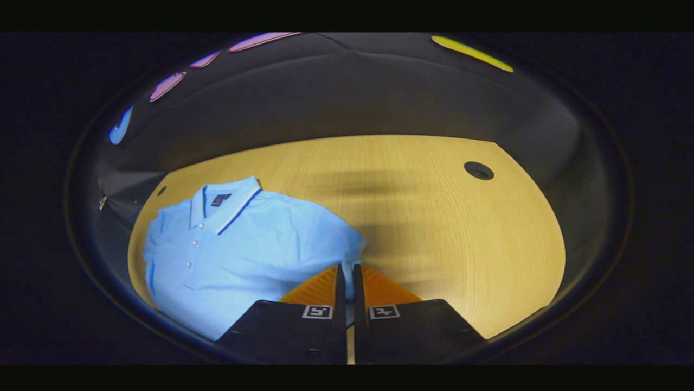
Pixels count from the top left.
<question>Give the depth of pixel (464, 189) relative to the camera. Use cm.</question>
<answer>24.8 centimeters</answer>
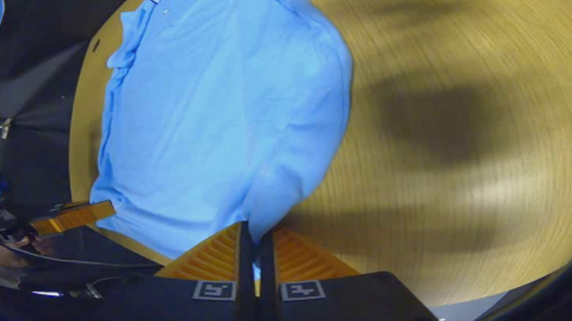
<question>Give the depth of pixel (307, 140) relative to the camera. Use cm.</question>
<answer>15.8 centimeters</answer>
